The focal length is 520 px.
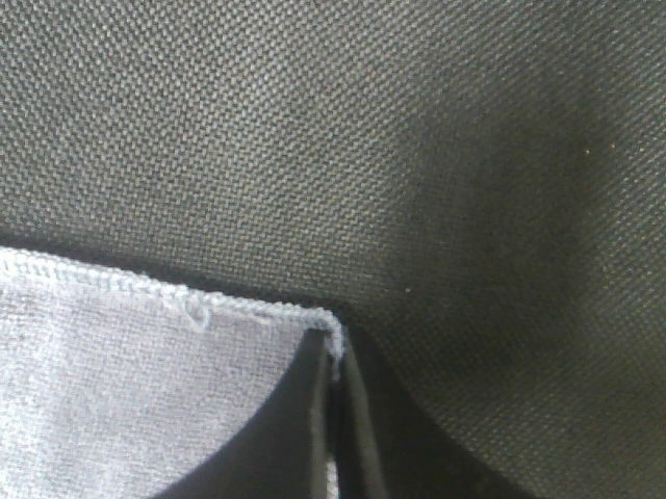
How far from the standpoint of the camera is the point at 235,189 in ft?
0.382

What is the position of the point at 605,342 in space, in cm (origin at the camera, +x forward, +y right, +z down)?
(12.3, 6.4, 2.6)

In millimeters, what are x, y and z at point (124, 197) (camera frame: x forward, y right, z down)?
(115, -46, -8)

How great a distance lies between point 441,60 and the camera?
0.386 feet

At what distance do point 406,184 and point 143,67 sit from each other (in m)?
0.063

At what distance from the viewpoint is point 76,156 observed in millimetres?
114

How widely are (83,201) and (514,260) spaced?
0.320ft

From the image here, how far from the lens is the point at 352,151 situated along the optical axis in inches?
4.63

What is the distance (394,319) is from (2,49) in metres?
0.103

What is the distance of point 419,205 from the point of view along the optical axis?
4.68 inches

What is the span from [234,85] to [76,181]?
4.0cm

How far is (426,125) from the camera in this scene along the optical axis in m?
0.118

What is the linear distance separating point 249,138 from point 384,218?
0.116 feet

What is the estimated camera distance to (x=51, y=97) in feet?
0.370

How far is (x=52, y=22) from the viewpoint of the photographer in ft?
0.368

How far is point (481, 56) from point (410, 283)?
0.054 m

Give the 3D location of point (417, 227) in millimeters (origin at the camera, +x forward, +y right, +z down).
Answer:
(119, 19, -1)

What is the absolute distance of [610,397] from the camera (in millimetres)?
123
